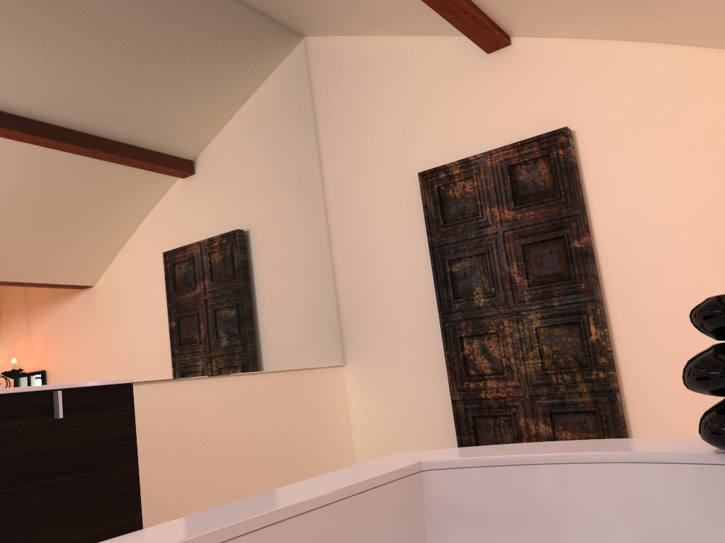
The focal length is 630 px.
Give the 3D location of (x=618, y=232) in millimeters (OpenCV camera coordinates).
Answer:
(912, -227, 2235)

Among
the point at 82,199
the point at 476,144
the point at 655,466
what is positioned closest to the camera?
the point at 655,466

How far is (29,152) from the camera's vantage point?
1898 millimetres

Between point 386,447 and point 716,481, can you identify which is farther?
point 386,447

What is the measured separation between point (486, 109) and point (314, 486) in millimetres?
2073

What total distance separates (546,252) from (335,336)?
1056mm

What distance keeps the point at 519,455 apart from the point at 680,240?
58.4 inches

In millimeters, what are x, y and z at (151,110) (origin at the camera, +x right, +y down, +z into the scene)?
(-776, -686, 2312)

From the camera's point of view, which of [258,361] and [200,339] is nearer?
[200,339]

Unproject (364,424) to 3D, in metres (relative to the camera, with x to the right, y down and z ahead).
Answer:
(0.01, 0.58, 2.86)

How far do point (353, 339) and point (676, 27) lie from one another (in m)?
1.74

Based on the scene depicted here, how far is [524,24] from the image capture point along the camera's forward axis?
2378mm

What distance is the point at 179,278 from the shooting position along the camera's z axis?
225 cm

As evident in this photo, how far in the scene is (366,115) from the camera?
2946 millimetres

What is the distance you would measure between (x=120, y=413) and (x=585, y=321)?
5.13ft

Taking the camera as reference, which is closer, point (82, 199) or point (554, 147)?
point (82, 199)

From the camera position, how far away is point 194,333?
226 cm

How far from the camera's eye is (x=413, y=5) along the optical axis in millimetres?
2459

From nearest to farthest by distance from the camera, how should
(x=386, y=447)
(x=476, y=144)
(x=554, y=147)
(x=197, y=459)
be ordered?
1. (x=197, y=459)
2. (x=554, y=147)
3. (x=476, y=144)
4. (x=386, y=447)

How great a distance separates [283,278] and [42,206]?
1.03 m

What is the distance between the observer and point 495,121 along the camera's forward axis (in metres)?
2.55

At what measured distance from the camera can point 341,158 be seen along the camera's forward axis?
3.01m

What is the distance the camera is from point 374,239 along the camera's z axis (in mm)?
2863
